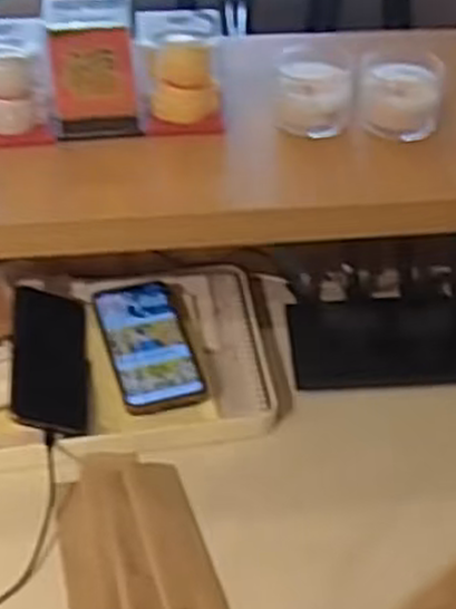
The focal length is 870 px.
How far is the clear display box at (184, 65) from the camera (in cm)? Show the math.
Edges: (179, 10), (179, 134)
Actual size ≈ 12.0 cm
Size in the image = 134 - 10 = 124 px
Depth = focal length × actual size / size in the image = 870 × 12.0 / 124 = 84.2 cm
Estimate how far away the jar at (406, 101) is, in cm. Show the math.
Edges: (402, 49), (402, 141)
Actual size ≈ 8.9 cm
Size in the image = 141 - 49 = 92 px
Depth = focal length × actual size / size in the image = 870 × 8.9 / 92 = 84.2 cm
